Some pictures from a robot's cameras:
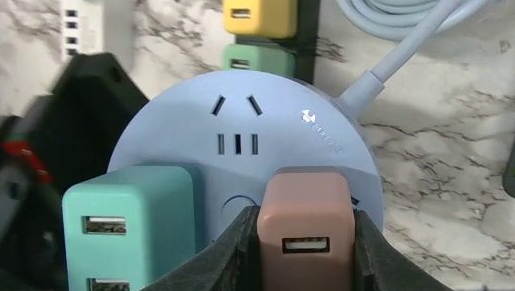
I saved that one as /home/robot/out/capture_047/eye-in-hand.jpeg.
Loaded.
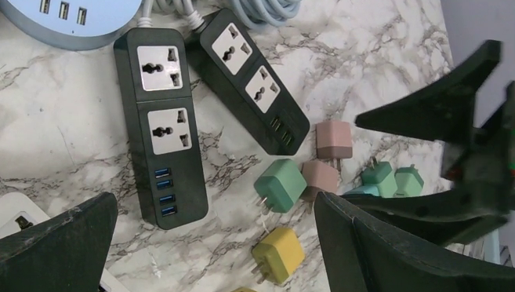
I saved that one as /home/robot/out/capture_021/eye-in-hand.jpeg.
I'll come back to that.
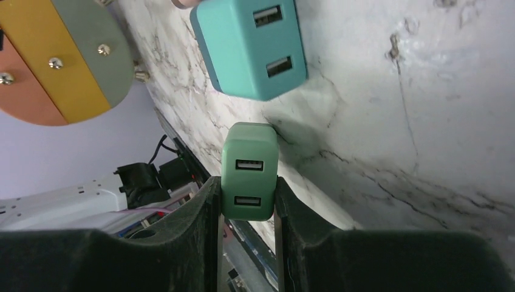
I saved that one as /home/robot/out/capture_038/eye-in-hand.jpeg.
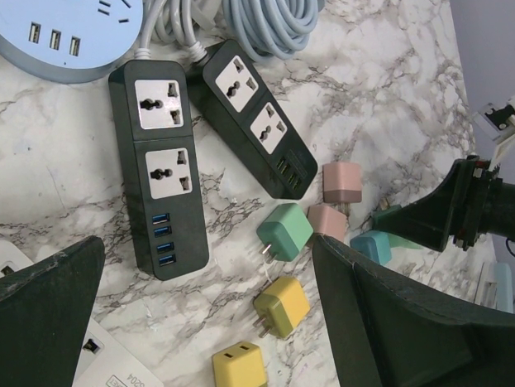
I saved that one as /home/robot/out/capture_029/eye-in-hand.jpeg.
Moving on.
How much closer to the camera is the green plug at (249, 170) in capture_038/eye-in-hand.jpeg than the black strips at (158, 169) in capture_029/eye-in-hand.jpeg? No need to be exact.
5 inches
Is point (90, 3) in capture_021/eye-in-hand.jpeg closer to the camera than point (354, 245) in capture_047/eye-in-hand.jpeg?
no
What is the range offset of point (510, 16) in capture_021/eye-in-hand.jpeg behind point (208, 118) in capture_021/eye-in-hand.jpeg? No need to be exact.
13 inches
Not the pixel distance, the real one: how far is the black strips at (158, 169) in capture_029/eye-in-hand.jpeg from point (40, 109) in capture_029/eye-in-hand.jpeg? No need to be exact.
4 inches
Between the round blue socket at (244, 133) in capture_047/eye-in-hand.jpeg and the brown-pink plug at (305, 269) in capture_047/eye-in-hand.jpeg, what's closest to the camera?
the brown-pink plug
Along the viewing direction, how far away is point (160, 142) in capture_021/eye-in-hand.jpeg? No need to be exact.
10 inches
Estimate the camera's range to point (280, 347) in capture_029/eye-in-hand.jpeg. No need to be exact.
14 inches
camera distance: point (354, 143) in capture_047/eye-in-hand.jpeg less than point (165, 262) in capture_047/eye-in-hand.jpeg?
no
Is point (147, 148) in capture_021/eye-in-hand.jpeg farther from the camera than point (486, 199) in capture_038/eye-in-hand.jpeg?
yes
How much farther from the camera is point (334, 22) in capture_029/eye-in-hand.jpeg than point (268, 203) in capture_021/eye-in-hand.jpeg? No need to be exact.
4 inches
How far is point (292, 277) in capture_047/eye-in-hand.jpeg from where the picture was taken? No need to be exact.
4 inches
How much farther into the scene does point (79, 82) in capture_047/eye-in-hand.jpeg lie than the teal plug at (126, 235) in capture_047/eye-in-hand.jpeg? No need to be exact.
3 inches
